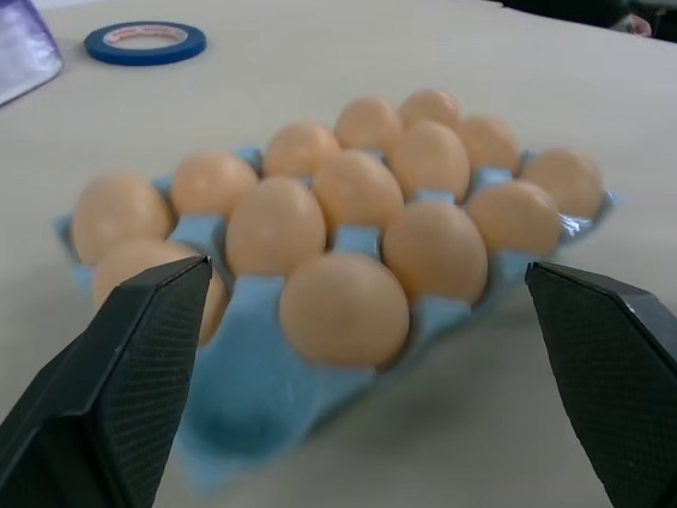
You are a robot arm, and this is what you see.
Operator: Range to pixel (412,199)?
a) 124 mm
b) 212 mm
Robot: b)
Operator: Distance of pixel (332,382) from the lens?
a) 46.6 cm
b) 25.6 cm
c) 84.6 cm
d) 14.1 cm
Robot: d)
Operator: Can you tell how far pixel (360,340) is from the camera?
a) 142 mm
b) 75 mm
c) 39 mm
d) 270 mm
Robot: a)
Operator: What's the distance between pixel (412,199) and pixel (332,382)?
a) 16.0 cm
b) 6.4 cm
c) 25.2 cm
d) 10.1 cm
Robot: d)
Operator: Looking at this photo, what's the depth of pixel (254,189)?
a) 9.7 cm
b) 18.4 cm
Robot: b)
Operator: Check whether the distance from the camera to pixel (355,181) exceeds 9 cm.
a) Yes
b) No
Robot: a)
